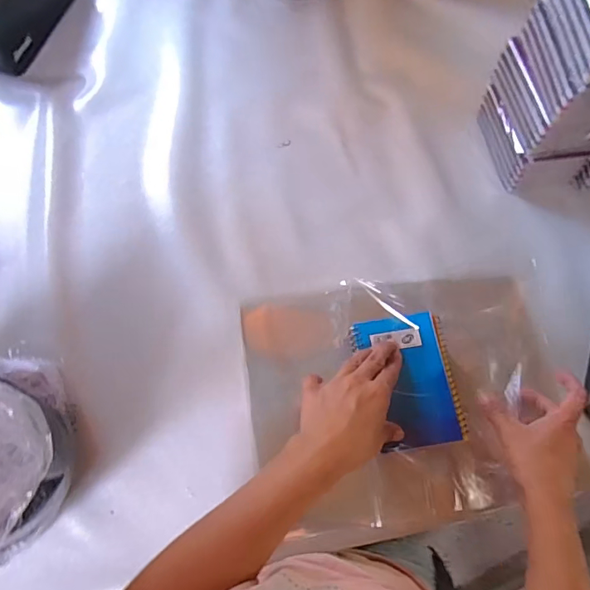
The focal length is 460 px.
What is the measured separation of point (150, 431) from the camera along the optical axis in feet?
1.59

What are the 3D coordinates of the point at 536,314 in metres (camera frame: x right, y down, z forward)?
(0.275, 0.024, 0.539)

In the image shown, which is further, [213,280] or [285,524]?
[213,280]

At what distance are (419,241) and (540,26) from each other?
9.77 inches

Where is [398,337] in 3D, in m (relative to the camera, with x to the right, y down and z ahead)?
(0.104, 0.045, 0.473)

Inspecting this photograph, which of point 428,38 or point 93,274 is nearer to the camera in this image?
point 93,274

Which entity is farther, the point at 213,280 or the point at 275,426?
the point at 213,280

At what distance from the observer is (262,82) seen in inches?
25.58

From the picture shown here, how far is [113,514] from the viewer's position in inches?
17.86

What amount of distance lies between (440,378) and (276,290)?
0.669 feet

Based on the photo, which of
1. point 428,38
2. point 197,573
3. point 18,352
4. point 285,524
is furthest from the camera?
point 428,38

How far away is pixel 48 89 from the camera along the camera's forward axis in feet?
2.01

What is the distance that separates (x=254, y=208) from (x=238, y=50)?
0.25 m

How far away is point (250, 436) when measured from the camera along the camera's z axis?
48.6 cm

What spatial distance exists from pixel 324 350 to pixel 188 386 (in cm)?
15.7

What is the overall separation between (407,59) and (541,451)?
53.9 cm

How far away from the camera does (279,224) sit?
58.1 centimetres

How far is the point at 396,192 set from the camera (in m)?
0.60

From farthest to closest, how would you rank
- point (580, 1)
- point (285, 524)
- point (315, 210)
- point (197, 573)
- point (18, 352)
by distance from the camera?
point (315, 210) > point (18, 352) > point (580, 1) > point (285, 524) > point (197, 573)

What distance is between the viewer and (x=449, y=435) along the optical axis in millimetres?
439

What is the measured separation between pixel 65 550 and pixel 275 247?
1.286 ft

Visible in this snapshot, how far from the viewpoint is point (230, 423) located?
19.33 inches

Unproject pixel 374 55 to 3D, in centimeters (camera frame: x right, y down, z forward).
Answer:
(11.0, -33.6, 67.4)
